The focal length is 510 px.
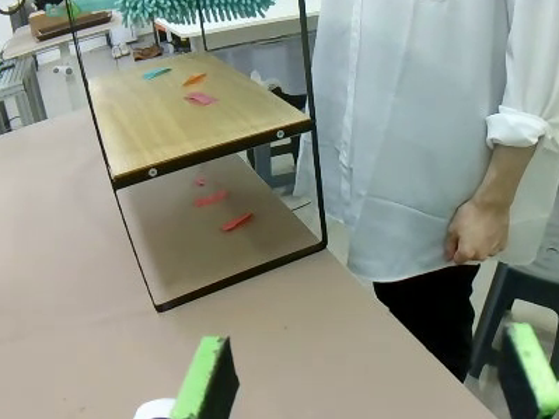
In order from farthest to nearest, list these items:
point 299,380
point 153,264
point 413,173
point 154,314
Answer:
point 413,173 → point 153,264 → point 154,314 → point 299,380

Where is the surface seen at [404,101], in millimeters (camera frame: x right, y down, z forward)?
(161, -141, 632)

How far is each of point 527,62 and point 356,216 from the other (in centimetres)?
34.4

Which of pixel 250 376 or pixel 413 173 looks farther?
pixel 413 173

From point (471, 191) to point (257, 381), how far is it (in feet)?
1.356

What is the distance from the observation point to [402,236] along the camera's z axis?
2.352ft

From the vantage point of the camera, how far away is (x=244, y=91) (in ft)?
1.934

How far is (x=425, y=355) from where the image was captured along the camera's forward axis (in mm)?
427

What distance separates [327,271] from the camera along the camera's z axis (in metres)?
0.548

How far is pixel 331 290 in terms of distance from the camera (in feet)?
1.707

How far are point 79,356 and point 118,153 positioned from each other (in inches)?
8.21

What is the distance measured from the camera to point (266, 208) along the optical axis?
0.677 m

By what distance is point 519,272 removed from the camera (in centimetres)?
112.5

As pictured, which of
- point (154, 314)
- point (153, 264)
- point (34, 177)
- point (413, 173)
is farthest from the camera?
point (34, 177)

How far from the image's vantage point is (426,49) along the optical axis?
0.582m

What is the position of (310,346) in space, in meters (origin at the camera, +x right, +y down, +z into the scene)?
(0.027, 0.127, 0.456)

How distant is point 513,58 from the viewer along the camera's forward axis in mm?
530

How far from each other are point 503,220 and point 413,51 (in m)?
0.262

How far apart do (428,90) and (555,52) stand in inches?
6.68

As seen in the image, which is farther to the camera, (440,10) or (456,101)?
(456,101)

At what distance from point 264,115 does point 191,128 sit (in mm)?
77

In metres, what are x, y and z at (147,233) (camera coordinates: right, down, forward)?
(-0.176, 0.032, 0.656)

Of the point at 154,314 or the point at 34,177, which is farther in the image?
the point at 34,177
